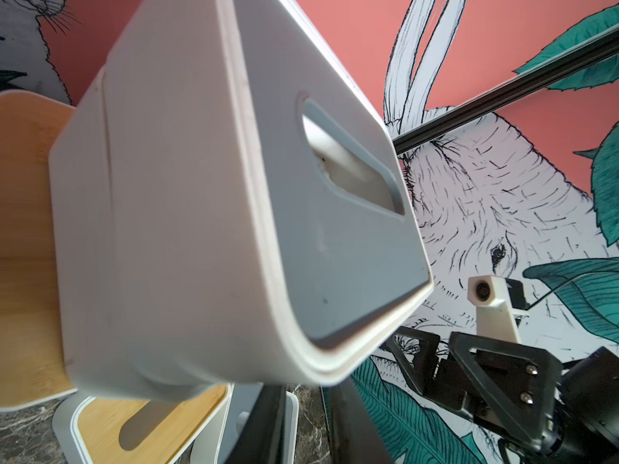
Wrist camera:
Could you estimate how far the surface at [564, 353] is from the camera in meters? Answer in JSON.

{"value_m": 0.504}

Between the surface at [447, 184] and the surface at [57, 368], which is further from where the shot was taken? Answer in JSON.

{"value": "surface at [447, 184]"}

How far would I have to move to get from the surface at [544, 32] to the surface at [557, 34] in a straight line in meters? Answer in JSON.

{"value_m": 0.032}

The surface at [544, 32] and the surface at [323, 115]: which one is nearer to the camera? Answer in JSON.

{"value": "surface at [323, 115]"}

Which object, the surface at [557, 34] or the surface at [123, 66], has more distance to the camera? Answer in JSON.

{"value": "surface at [557, 34]"}

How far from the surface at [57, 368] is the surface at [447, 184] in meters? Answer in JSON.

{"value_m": 0.713}

